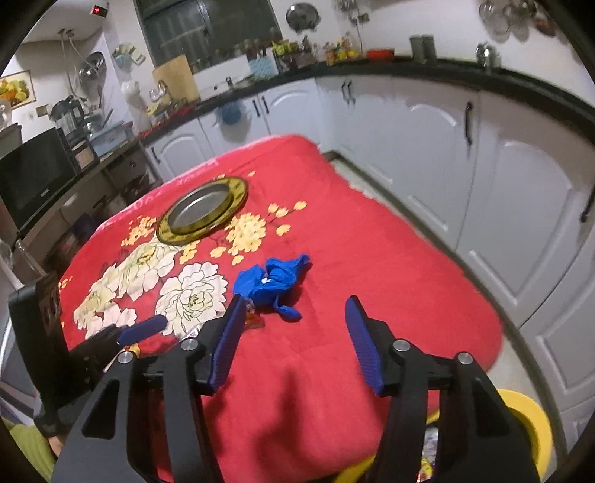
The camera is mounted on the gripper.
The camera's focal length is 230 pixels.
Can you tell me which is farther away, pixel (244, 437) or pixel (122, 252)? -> Pixel (122, 252)
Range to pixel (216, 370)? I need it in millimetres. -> 68 mm
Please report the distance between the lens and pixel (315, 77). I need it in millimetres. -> 1239 mm
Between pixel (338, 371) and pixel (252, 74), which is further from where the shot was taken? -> Pixel (252, 74)
